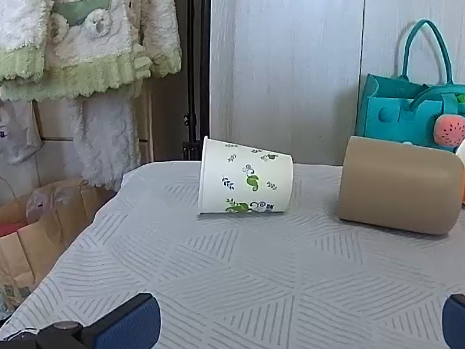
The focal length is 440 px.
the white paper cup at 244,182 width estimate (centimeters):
8
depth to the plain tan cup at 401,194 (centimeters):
36
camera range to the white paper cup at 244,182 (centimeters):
37
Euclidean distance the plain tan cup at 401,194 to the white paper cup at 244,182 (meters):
0.13
